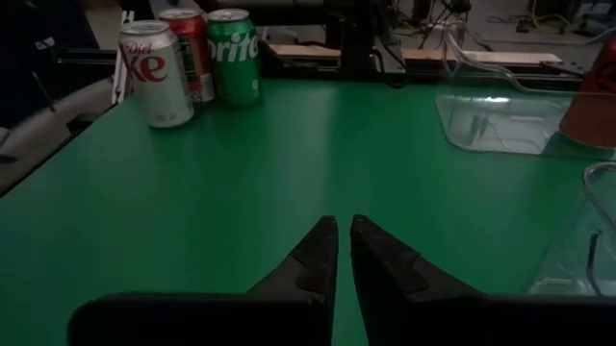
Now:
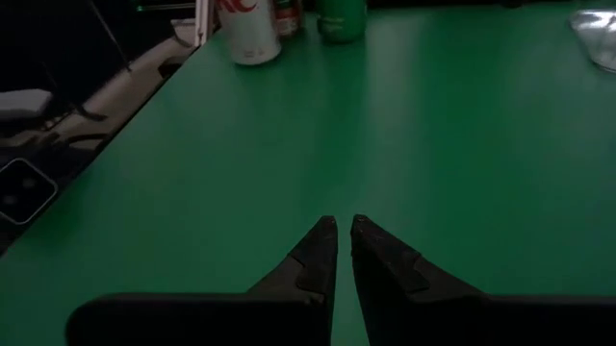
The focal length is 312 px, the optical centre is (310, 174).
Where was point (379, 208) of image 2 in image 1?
[259, 269]
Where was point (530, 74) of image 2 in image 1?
[401, 146]
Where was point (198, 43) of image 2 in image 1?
[115, 101]
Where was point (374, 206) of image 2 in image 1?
[255, 267]
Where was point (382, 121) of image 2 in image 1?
[275, 186]
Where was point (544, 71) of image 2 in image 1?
[411, 144]
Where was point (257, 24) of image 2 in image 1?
[168, 92]
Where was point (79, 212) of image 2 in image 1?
out of view
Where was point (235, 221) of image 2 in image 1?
[120, 287]
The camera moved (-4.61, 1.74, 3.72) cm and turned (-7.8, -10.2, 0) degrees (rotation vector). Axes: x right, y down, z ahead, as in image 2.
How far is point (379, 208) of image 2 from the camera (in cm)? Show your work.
In image 1: (259, 269)
Lens distortion: small
Without the rotation = (259, 269) rotated by (7.8, 10.2, 0) degrees = (316, 223)
Parallax in x = 316 - 379 = -63 px
Pixels from centre = 316 - 310 = 6 px
Depth = (focal length * move right - pixels from centre * move ahead) / parallax = (312 * (-4.61) - 6 * 3.72) / (-63) = (-1438.32 - 22.32) / (-63) = -1460.64 / (-63) = 23.2 cm
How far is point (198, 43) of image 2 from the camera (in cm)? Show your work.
In image 1: (115, 101)
Lens distortion: small
Without the rotation = (115, 101) rotated by (7.8, 10.2, 0) degrees = (179, 63)
Parallax in y = 63 - 43 = 20 px
Pixels from centre = 63 - 174 = -111 px
Depth = (focal length * move down - pixels from centre * move ahead) / parallax = (312 * 1.74 - (-111) * 3.72) / 20 = (542.88 - (-412.92)) / 20 = 955.8 / 20 = 47.8 cm
